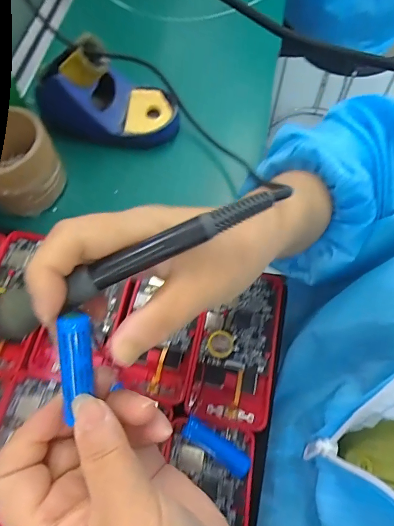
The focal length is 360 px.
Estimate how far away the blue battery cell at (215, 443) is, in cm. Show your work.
Opposite edges: (185, 424), (248, 471)
Physical size ≈ 5.6 cm
Size in pixels = √((248 - 185)² + (471 - 424)²) = 79 px
Depth = focal length × physical size / size in pixels = 360 × 5.6 / 79 = 25.5 cm
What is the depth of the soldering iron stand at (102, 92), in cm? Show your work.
Opposite edges: (55, 58), (165, 143)
Physical size ≈ 14.8 cm
Size in pixels = √((165 - 55)² + (143 - 58)²) = 139 px
Depth = focal length × physical size / size in pixels = 360 × 14.8 / 139 = 38.3 cm
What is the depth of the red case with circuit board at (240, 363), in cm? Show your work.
Opposite edges: (268, 274), (246, 431)
Physical size ≈ 12.8 cm
Size in pixels = √((268 - 246)² + (431 - 274)²) = 159 px
Depth = focal length × physical size / size in pixels = 360 × 12.8 / 159 = 29.0 cm
